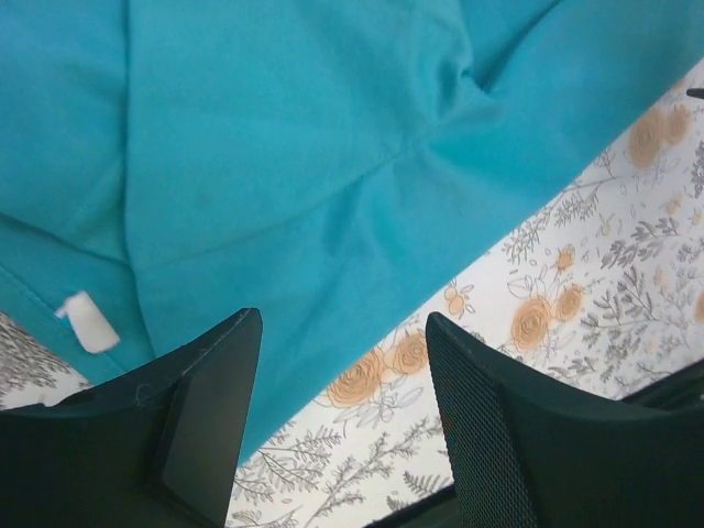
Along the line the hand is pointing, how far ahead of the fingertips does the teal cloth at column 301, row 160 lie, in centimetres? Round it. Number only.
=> 8
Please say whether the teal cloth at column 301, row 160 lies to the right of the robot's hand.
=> No.
